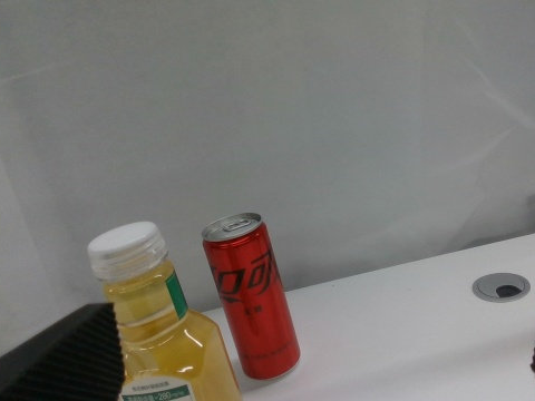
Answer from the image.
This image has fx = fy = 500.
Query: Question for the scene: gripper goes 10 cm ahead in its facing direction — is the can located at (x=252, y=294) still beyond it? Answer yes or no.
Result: Yes
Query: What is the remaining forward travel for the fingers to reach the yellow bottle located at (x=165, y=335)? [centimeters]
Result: 14.4 cm
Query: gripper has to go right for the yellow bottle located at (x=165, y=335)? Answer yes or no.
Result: No
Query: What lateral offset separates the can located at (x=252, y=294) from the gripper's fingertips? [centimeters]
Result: Left by 5.8 cm
